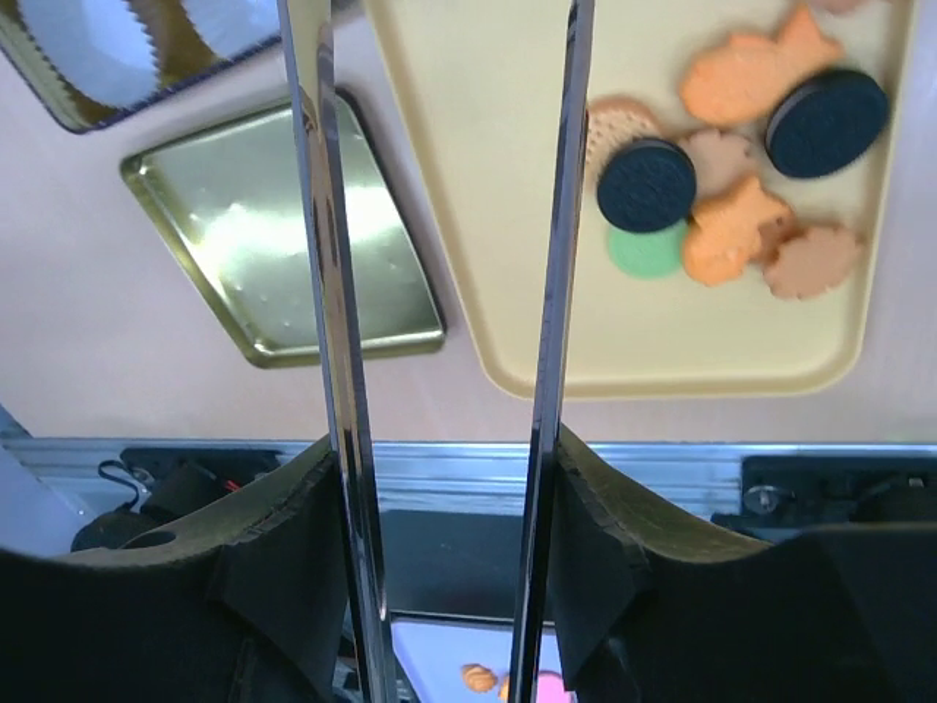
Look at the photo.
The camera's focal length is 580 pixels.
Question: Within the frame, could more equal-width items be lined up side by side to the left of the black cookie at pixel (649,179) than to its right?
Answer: yes

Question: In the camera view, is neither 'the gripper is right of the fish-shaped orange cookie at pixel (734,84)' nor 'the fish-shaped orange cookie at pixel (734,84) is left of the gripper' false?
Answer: no

